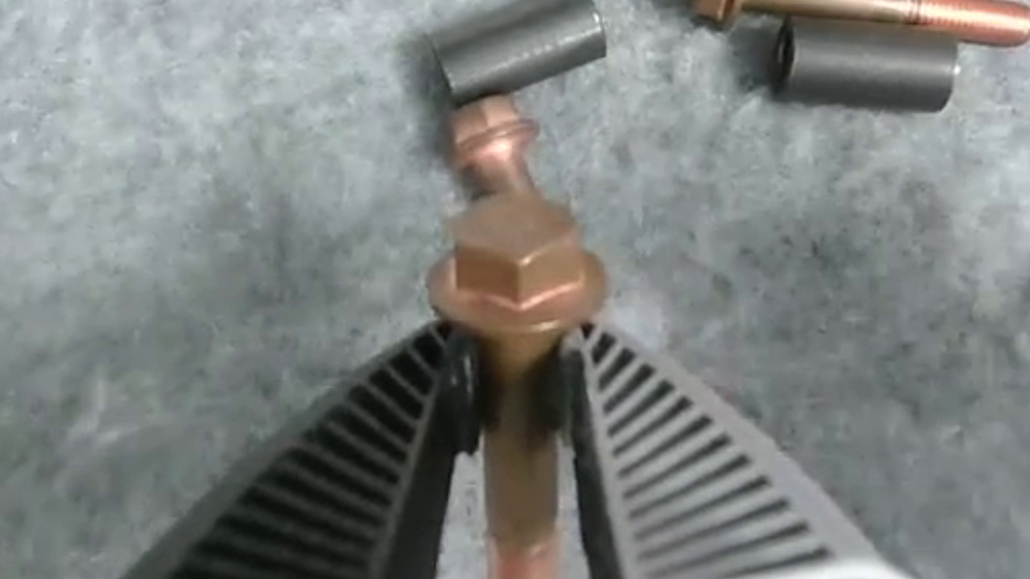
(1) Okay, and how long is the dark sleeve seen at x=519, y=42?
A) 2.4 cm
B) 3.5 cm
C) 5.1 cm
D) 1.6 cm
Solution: B
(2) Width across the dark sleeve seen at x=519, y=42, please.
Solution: 1.8 cm
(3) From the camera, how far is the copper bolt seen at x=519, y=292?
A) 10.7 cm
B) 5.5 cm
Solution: A
